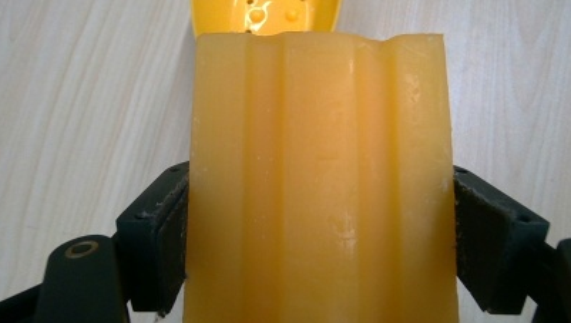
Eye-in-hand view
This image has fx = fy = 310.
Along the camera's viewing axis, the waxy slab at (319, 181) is 7.6 cm out.
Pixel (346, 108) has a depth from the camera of 7.7 cm.
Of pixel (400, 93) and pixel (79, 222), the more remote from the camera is pixel (79, 222).
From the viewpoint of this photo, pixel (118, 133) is 20.7 cm away.
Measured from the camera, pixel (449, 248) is 7.7 cm away.
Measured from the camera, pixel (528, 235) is 6.4 cm away.
